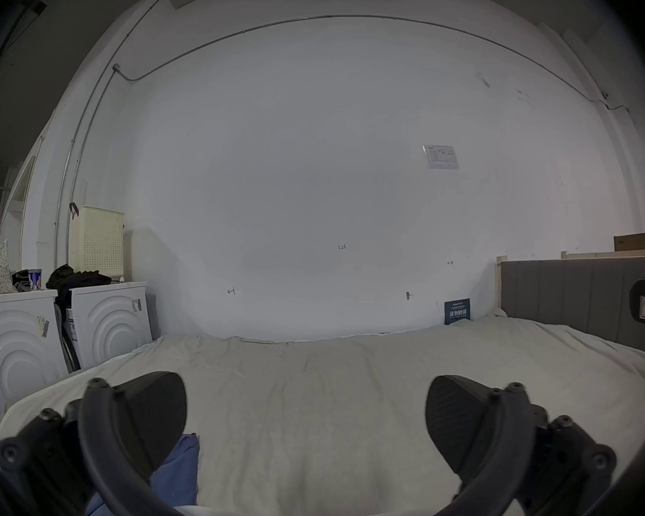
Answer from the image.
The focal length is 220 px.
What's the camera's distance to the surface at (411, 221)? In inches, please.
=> 45.3 in
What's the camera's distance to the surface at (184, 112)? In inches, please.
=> 50.2 in
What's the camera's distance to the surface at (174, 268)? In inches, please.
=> 48.3 in
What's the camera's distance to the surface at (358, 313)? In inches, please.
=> 45.0 in
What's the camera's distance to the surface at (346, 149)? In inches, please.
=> 46.8 in
